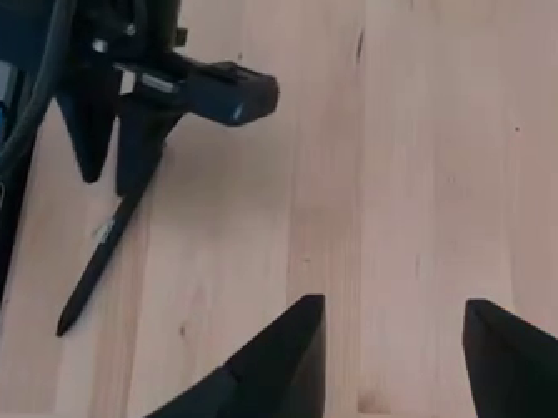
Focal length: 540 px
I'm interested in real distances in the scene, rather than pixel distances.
The point at (418, 132) and the point at (270, 318) are 0.159 metres apart.
The depth at the point at (50, 5) is 0.254 metres.
The estimated depth of the point at (418, 132) from the camera is 0.364 metres.
The point at (403, 75) is at a depth of 0.379 metres.
In this image, the depth of the point at (458, 347) is roughly 0.316 metres.
By my estimate, the point at (338, 273) is 0.342 metres from the camera.
